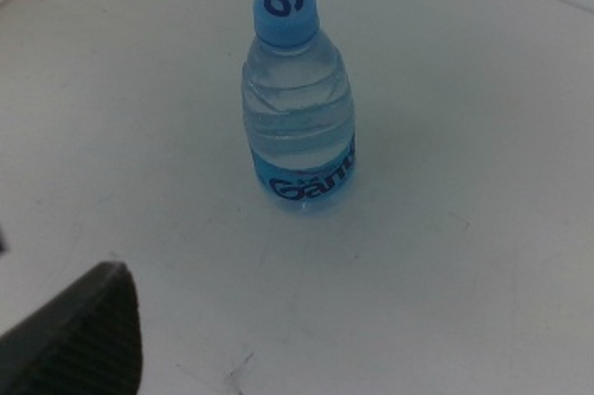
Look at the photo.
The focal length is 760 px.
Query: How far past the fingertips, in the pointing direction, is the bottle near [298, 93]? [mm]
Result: 283 millimeters
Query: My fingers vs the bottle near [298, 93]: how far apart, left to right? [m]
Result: 0.023 meters to the left
